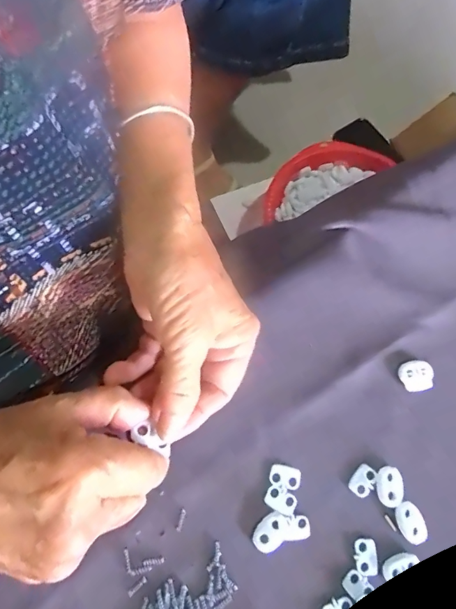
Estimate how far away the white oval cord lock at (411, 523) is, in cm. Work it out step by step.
Endpoints: (402, 502), (420, 544)
Physical span ≈ 2.7 cm
Apparent span = sqrt((420 - 402)^2 + (544 - 502)^2) = 46 px
Focal length ≈ 430 px
Distance from the camera = focal length * physical span / apparent span = 430 * 2.7 / 46 = 25.2 cm
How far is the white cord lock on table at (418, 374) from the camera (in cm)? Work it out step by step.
Endpoints: (397, 375), (434, 375)
Physical span ≈ 2.4 cm
Apparent span = 434 - 397 = 37 px
Distance from the camera = focal length * physical span / apparent span = 430 * 2.4 / 37 = 27.9 cm
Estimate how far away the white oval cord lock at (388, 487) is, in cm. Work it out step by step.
Endpoints: (390, 466), (390, 508)
Physical span ≈ 2.5 cm
Apparent span = 508 - 466 = 42 px
Distance from the camera = focal length * physical span / apparent span = 430 * 2.5 / 42 = 25.6 cm
